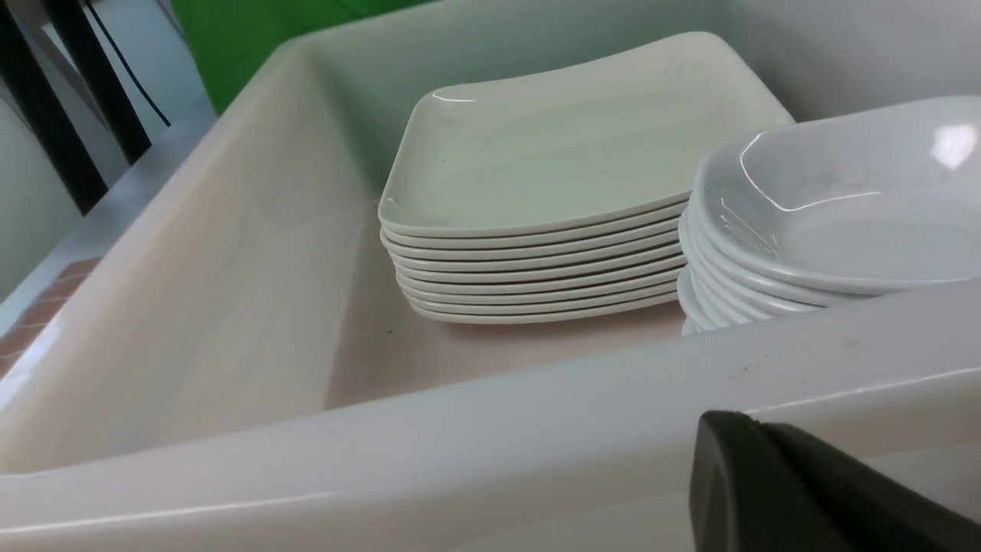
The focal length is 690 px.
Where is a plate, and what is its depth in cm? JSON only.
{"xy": [563, 148], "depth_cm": 45.2}
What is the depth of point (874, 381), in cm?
13.1
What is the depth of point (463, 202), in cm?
42.1
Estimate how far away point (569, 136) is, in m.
0.465
